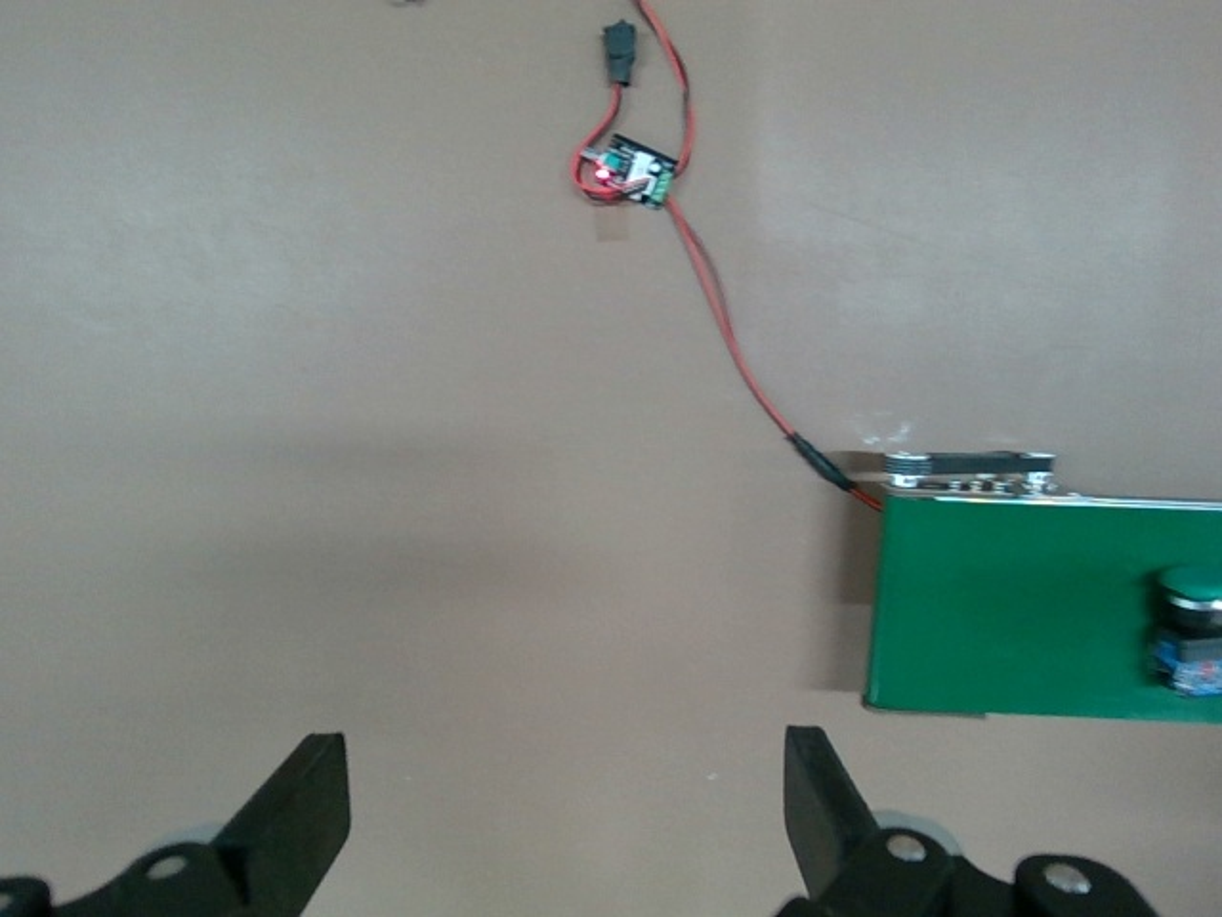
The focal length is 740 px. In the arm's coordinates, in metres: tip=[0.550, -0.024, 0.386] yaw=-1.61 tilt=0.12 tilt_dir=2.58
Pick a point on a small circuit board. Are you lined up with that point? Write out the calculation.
Small circuit board: at (631, 167)
Going straight down, the gripper lands at: (633, 450)
Gap right in the image ~ 0.001 m
Gap up in the image ~ 0.198 m
Image right, in the arm's axes = (cos(yaw), sin(yaw)) = (cos(-1.61), sin(-1.61)) = (-0.039, -0.999)
Image up, in the arm's axes = (-sin(yaw), cos(yaw)) = (0.999, -0.039)
Move = gap right * image right + gap up * image up = 0.001 * (-0.039, -0.999) + 0.198 * (0.999, -0.039) = (0.198, -0.009) m
Goal = tip + move = (0.550, -0.024) + (0.198, -0.009) = (0.748, -0.033) m
Length of the move = sqrt(0.198**2 + (-0.009)**2) = 0.198 m
Lined up (within 0.02 m)? 0.198 >= 0.02, so no
